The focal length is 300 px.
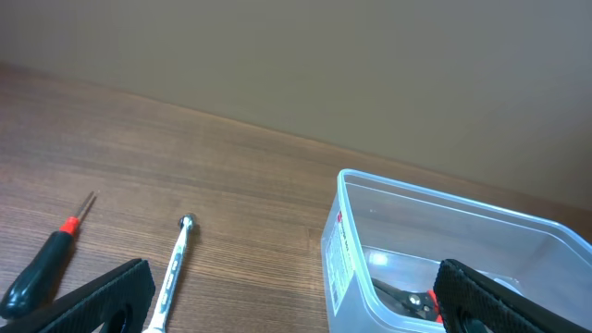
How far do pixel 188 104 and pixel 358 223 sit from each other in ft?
1.343

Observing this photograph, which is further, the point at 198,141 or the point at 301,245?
the point at 198,141

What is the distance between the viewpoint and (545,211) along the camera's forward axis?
2.198 feet

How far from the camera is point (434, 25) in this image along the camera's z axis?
0.517 m

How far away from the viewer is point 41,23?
51.2 cm

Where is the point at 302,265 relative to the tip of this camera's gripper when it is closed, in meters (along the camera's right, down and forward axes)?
(0.006, 0.074, 0.236)

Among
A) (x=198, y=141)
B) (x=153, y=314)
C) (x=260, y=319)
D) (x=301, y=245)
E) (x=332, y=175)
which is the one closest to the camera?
(x=153, y=314)

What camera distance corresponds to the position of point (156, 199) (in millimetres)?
352

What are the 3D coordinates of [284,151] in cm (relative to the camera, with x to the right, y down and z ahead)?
(-2.4, -3.0, 55.2)

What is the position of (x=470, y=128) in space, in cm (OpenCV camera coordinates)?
(35.8, -8.2, 61.8)

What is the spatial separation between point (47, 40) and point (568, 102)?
0.986m

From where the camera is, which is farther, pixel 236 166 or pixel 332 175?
pixel 332 175

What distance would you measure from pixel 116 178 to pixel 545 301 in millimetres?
548

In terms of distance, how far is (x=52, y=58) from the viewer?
1.771 feet

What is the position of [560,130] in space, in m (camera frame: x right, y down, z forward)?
(0.551, -0.077, 0.623)

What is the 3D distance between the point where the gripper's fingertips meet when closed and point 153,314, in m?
0.202

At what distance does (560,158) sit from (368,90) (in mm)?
472

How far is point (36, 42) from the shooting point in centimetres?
52.6

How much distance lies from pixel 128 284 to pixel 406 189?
320 mm

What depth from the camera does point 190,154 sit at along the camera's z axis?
0.453 meters

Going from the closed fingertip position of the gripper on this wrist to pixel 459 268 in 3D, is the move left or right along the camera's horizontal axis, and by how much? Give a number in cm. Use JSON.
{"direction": "right", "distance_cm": 4.6}

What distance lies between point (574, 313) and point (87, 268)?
506 mm

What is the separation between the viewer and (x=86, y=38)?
1.721 feet

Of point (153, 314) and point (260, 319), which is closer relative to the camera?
point (153, 314)

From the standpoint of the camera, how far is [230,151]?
496mm

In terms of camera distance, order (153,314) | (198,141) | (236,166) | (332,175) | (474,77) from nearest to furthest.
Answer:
1. (153,314)
2. (236,166)
3. (198,141)
4. (332,175)
5. (474,77)

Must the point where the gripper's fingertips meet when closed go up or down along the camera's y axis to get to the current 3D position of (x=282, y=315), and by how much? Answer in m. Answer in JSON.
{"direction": "down", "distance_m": 0.101}
